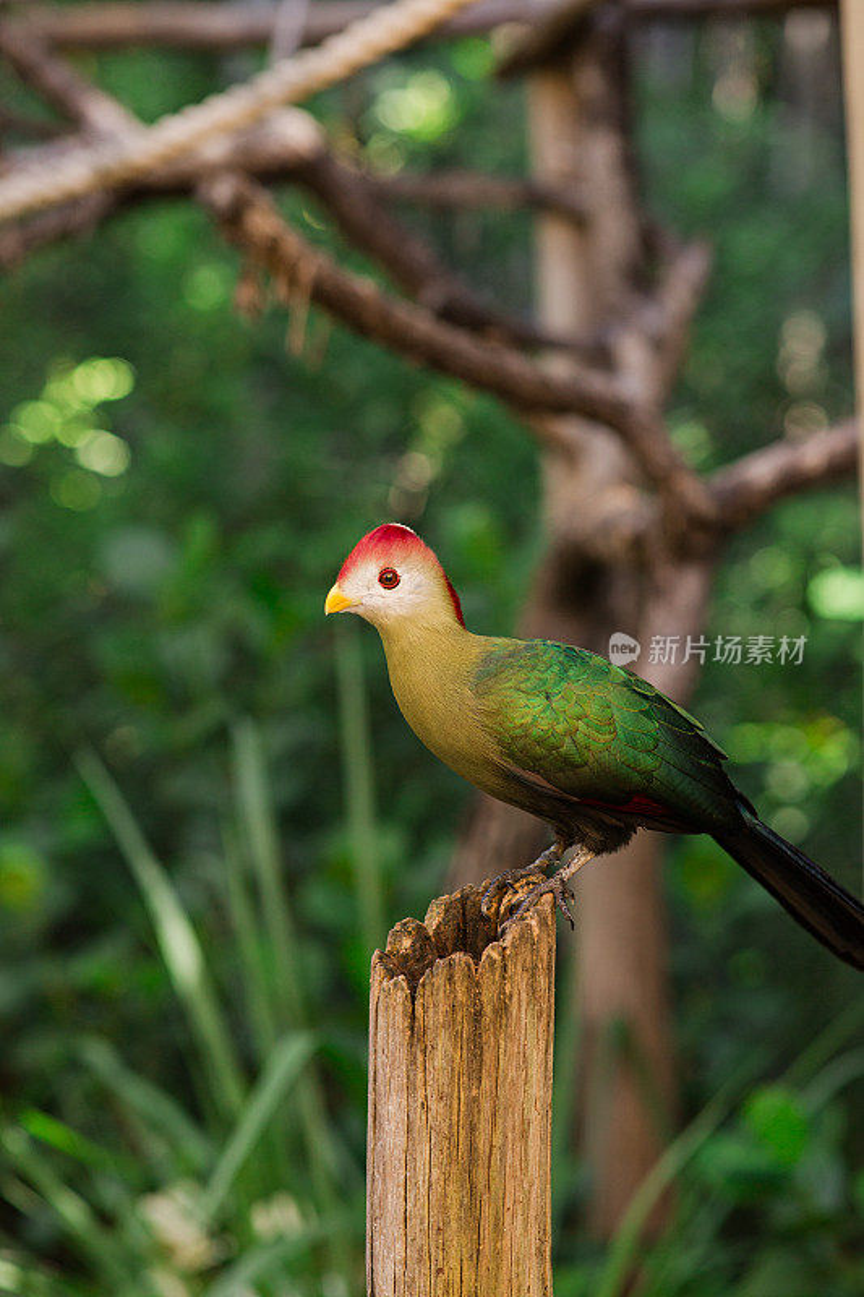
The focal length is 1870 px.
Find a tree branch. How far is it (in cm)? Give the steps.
Position in the image: (446, 342)
Endpoints: (203, 196), (709, 503)
Size in the image = sqrt((709 - 203)**2 + (503 - 196)**2) = 592 px
Real size ~ 65.0 cm
Depth = focal length * real size / size in the image = 1870 * 65.0 / 592 = 205.3 cm
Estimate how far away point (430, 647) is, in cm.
71.1
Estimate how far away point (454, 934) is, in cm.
92.4
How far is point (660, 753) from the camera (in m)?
0.754
